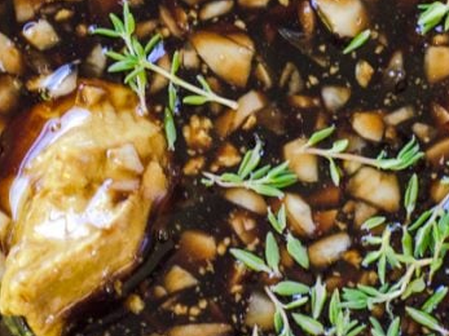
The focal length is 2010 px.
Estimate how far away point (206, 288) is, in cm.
32.8
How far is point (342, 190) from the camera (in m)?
0.330
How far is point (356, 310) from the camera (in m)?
0.328
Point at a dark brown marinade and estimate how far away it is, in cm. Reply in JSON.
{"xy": [294, 97], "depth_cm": 33.1}
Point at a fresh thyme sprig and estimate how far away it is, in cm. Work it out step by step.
Pixel: (146, 63)
Edge pixels: (91, 27), (234, 107)
Size in pixels = sqrt((234 - 91)^2 + (107 - 27)^2) = 164 px
Physical size: about 2.7 cm
Depth = focal length * physical size / size in pixels = 2010 * 2.7 / 164 = 33.1 cm
